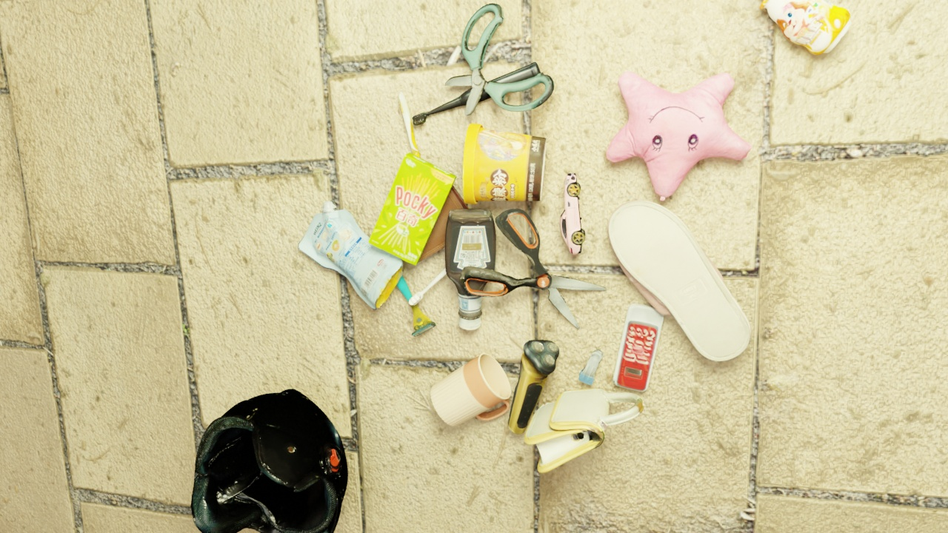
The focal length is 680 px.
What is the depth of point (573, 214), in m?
1.00
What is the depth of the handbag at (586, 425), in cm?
101.6
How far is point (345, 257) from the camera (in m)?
1.11
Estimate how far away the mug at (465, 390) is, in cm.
111.0
